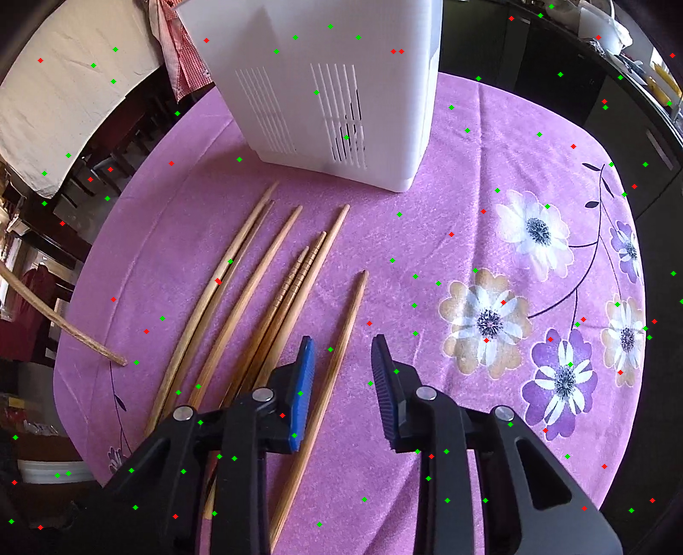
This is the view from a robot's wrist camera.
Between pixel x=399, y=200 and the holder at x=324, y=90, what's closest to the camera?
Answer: the holder at x=324, y=90
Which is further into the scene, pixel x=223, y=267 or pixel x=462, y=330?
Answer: pixel x=223, y=267
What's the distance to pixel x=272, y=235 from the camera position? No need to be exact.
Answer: 177 mm
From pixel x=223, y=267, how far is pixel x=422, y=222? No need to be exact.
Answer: 137 mm
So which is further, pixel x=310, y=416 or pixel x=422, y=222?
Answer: pixel x=422, y=222
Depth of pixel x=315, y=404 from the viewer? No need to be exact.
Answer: 133 mm
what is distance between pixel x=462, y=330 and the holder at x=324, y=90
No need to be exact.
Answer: 151 mm
